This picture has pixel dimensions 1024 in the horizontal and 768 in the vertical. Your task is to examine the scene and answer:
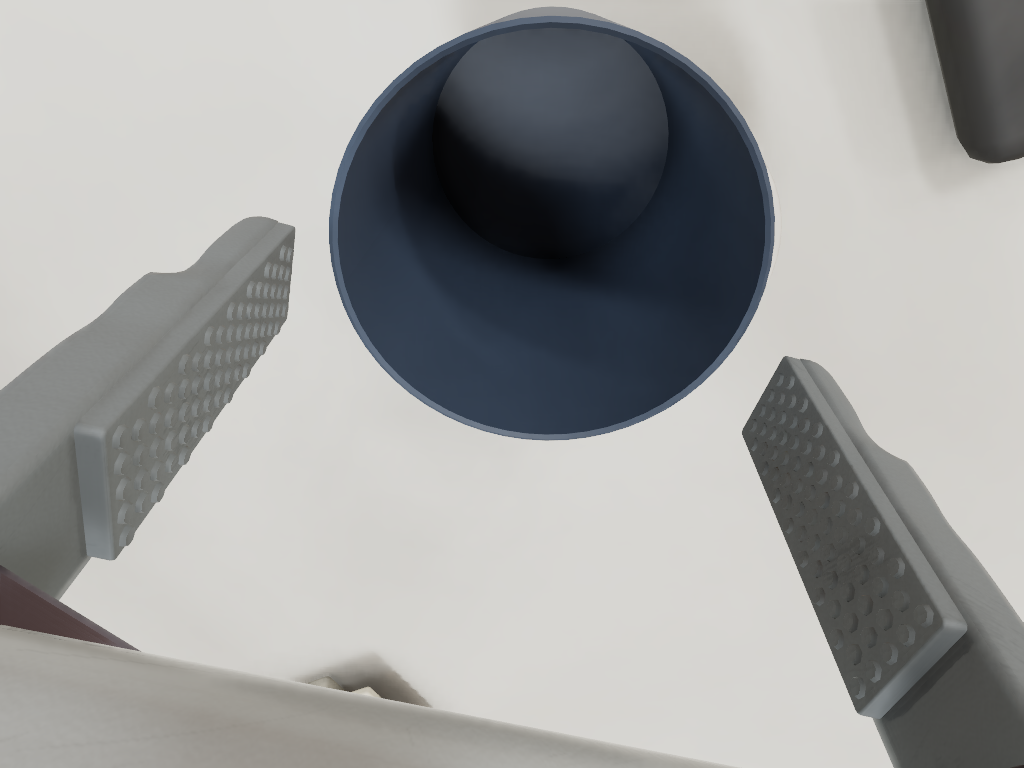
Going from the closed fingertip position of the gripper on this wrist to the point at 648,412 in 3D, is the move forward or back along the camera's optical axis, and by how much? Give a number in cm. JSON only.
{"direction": "forward", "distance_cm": 2.8}

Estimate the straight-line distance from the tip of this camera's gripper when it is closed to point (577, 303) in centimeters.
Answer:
9.4

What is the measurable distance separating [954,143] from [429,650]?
0.491m

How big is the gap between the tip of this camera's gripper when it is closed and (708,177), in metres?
0.084

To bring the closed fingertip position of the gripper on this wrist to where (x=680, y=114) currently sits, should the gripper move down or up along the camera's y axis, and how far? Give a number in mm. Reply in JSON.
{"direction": "up", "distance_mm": 74}

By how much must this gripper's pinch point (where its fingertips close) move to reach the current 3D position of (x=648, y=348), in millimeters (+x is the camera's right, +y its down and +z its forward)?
(34, 0, 49)

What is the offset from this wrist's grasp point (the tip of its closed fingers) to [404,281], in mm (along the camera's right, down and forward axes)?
(-36, -20, 52)

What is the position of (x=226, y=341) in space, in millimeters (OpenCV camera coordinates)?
(-46, -7, 110)

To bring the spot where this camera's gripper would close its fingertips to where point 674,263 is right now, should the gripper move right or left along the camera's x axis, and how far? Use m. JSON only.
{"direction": "right", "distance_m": 0.046}

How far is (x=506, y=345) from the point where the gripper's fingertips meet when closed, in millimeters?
68

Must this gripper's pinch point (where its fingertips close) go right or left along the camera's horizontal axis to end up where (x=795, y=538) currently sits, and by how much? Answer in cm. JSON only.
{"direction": "right", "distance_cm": 4.7}

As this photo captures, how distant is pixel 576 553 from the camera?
0.484 m

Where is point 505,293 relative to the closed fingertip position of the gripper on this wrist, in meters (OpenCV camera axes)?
(-0.007, -0.022, 0.095)

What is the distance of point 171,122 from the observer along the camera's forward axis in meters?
0.336

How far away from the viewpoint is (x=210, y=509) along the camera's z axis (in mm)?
478

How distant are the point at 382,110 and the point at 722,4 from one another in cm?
22.7

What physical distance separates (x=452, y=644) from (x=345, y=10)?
450 mm

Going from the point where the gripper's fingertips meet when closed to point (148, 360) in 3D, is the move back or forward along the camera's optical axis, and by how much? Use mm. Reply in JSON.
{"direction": "back", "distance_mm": 57}

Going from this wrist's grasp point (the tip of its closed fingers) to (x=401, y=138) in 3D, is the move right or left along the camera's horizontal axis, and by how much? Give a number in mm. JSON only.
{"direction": "left", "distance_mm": 37}

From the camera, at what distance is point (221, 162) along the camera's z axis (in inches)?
13.62
